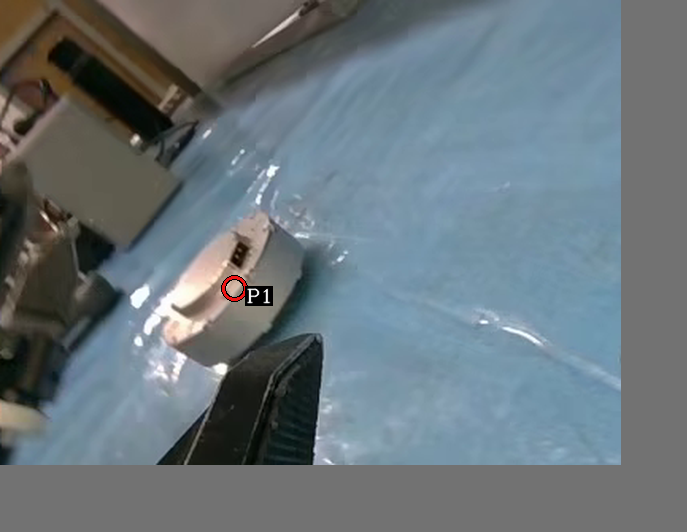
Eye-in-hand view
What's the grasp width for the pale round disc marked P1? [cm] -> 8.7 cm
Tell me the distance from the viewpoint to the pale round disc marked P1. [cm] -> 32.7 cm
